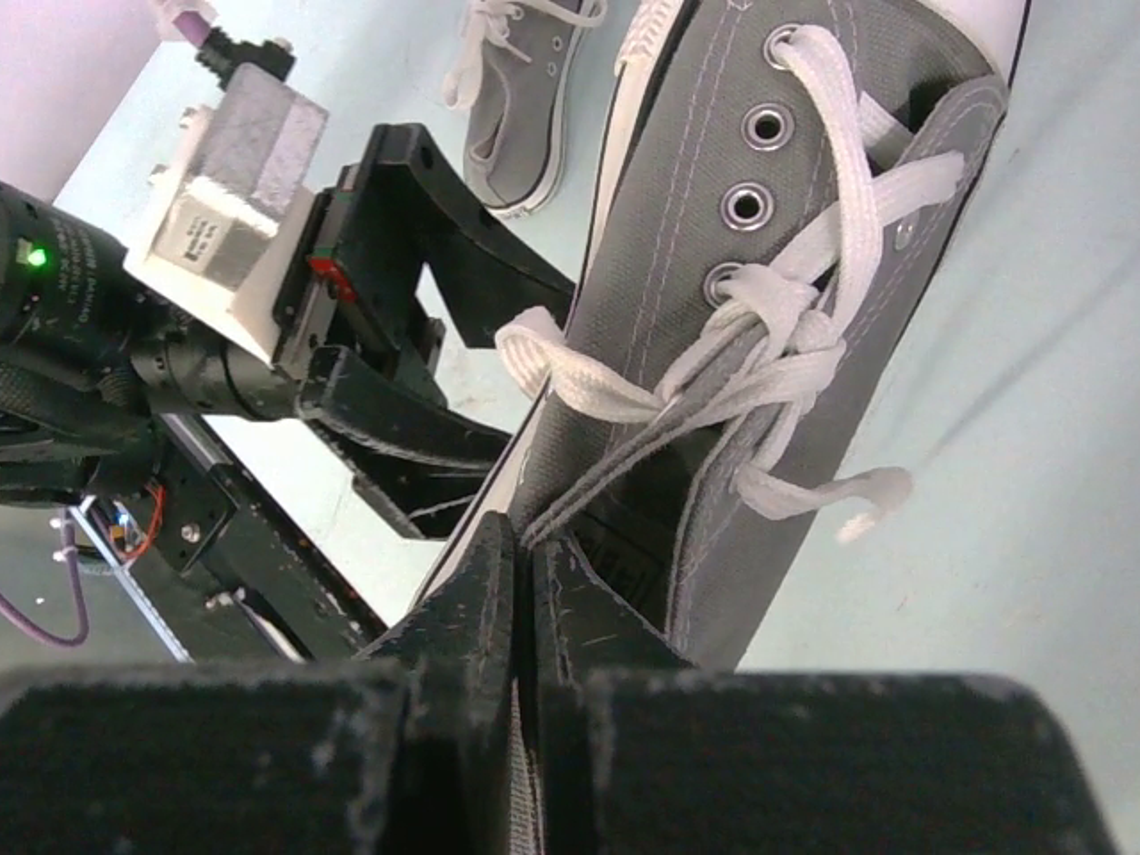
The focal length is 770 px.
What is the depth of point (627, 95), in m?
0.141
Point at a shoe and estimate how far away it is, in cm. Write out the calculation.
Location: (508, 79)
Edges: (446, 80), (565, 112)
Apparent size = sqrt((565 - 446)**2 + (112 - 80)**2) = 123 px
Actual size ~ 8.0 cm
Depth = focal length * actual size / apparent size = 770 * 8.0 / 123 = 50.1 cm
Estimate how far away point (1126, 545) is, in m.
0.386
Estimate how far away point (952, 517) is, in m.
0.415
